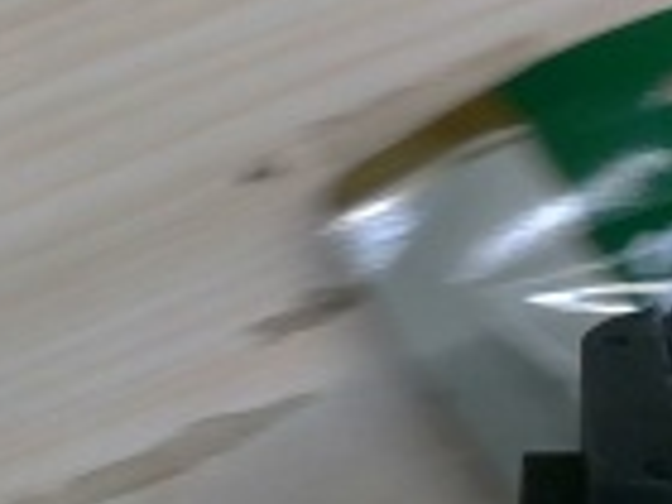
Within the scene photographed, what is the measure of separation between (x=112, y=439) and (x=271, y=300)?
2.9cm

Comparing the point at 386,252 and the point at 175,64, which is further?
the point at 175,64

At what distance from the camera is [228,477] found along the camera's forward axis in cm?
14.9

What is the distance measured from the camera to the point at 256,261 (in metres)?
0.161

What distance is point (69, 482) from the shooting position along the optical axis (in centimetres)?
15.3

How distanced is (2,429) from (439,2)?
9.1 cm

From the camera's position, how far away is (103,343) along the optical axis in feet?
0.523

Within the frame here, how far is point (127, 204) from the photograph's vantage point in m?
0.168

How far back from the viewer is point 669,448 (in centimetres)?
8.0

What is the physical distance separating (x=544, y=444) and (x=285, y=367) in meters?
0.040

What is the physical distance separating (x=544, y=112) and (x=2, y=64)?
86 mm

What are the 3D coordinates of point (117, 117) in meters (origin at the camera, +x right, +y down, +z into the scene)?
(-0.032, -0.020, 0.174)

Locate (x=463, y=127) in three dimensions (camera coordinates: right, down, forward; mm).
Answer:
(19, -18, 156)

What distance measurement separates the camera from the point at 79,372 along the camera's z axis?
159 mm

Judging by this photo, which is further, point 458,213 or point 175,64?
point 175,64

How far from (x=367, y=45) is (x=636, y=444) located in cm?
10.3

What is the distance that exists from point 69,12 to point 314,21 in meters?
0.039

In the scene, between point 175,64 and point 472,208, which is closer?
point 472,208

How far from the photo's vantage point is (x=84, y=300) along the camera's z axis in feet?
0.534

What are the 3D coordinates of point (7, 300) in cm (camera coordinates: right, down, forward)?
(-4.6, 0.7, 16.5)

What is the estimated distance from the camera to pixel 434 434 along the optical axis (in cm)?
14.6
